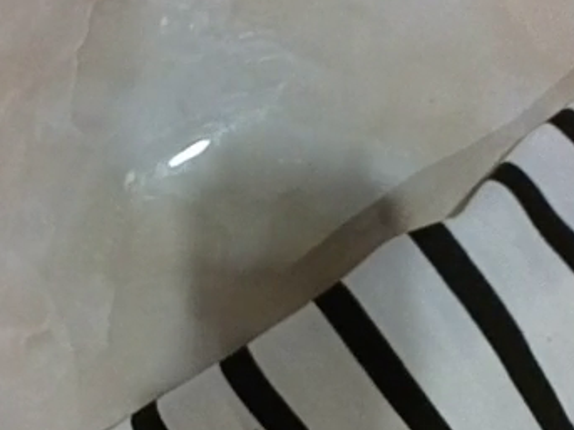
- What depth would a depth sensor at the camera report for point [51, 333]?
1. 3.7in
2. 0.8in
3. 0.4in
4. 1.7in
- 1
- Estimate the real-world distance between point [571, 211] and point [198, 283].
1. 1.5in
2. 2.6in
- 2
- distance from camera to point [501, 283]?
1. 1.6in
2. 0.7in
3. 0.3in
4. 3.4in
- 4
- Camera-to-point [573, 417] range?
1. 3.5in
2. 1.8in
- 1
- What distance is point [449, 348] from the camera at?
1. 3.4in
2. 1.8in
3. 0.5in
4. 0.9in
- 1
